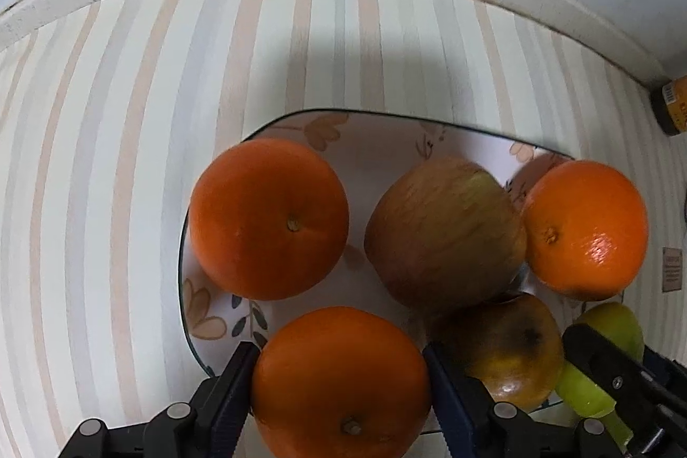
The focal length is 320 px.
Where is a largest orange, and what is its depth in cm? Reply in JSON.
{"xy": [268, 212], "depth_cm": 10.2}
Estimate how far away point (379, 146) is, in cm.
15.0
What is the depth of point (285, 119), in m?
0.137
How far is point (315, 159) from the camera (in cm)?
11.5
